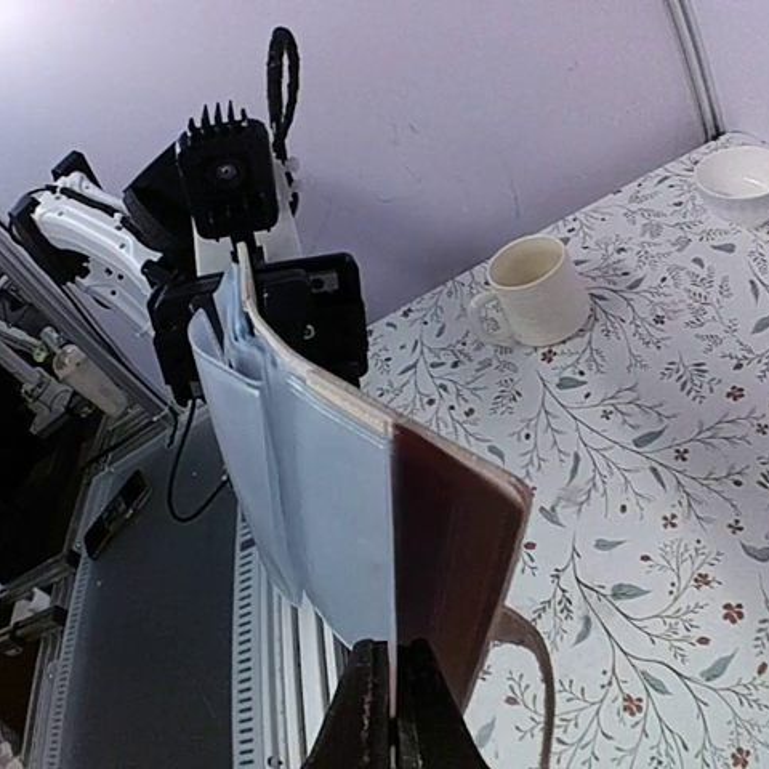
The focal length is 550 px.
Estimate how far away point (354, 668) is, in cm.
7.9
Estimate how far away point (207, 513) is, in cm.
69.7
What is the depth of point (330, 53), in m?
0.607
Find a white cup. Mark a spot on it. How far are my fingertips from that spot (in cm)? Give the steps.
Where the fingertips would meet: pixel (391, 661), depth ≈ 9.3 cm
White cup: pixel (537, 289), depth ≈ 52.7 cm
Forward = object depth − fingertip depth = 52.7 − 9.3 = 43.4 cm
Right of the fingertips ≈ 15.1 cm
Down from the fingertips ≈ -14.5 cm
Total distance = √(forward² + right² + down²) = √(43.4² + 15.1² + (-14.5)²) = 48.2 cm
